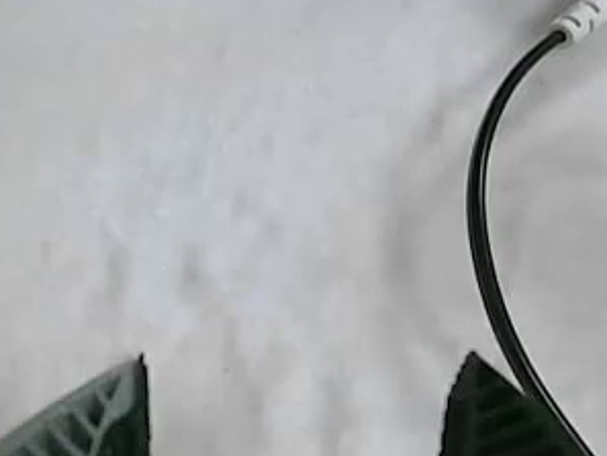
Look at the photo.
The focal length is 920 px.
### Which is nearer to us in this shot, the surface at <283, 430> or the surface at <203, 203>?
surface at <283, 430>

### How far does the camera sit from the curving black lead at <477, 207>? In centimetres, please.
21.6

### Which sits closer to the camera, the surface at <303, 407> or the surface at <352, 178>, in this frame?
surface at <303, 407>

